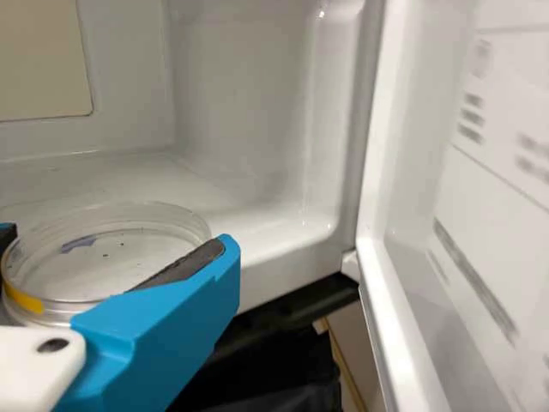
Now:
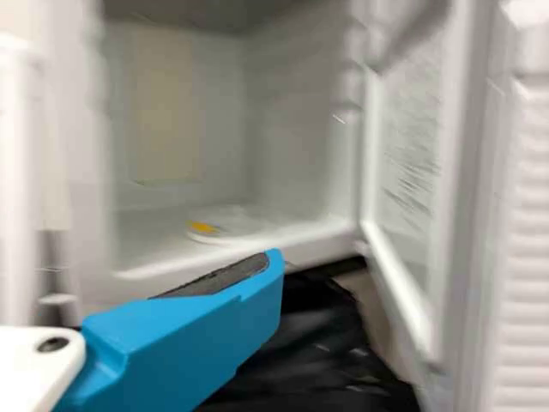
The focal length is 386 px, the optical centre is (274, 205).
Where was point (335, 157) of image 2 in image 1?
[313, 102]
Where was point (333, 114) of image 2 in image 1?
[312, 11]
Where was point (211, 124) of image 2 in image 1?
[103, 23]
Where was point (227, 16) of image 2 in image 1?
out of view
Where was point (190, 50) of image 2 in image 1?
out of view
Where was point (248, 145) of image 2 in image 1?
[172, 64]
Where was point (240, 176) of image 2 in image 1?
[164, 114]
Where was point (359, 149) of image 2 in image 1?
[362, 90]
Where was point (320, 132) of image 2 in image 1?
[286, 48]
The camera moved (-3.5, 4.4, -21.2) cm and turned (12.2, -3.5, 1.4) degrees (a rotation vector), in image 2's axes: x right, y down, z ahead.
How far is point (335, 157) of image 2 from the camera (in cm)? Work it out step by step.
In image 1: (313, 102)
Lens distortion: small
Without the rotation = (313, 102) rotated by (-12.2, 3.5, -1.4) degrees = (334, 185)
Shift in y = 185 − 157 = 28 px
Pixels from centre = 185 − 205 = -20 px
Depth = (focal length × move down − pixels from centre × move ahead) ÷ shift = (386 × 4.4 − (-20) × (-21.2)) ÷ 28 = (1698.4 − 424) ÷ 28 = 1274.4 ÷ 28 = 45.5 cm
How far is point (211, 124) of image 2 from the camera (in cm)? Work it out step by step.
In image 1: (103, 23)
Lens distortion: small
Without the rotation = (103, 23) rotated by (-12.2, 3.5, -1.4) degrees = (138, 122)
Shift in x = 138 − 211 = -73 px
Pixels from centre = 138 − 274 = -136 px
Depth = (focal length × move right − pixels from centre × move ahead) ÷ shift = (386 × (-3.5) − (-136) × (-21.2)) ÷ (-73) = (-1351 − 2883.2) ÷ (-73) = -4234.2 ÷ (-73) = 58.0 cm
